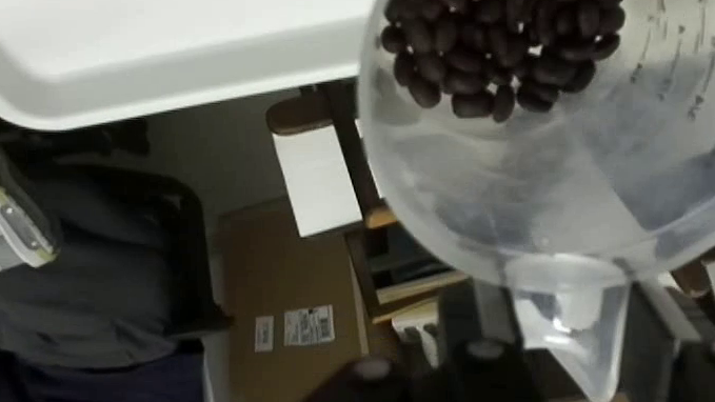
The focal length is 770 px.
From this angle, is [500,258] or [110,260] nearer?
[500,258]

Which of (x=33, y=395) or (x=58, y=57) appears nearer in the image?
(x=58, y=57)

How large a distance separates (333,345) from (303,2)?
1770 millimetres

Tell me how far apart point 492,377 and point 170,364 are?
4.511ft

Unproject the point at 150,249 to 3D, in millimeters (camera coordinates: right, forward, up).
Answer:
(-324, 1238, -78)

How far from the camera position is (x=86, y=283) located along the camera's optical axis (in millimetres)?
1175

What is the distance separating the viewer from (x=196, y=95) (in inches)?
17.81

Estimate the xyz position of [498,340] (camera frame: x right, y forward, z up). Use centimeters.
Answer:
(2.4, 13.0, -2.4)

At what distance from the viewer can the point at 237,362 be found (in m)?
2.218

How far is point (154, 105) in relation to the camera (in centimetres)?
45.5

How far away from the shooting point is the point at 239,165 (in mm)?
2226

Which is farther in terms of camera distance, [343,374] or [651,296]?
[651,296]

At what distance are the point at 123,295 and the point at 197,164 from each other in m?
1.006

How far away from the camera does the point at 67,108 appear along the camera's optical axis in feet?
1.515

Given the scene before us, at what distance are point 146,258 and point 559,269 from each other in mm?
1145

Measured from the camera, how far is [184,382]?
143.9cm

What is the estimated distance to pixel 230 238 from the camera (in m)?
2.363
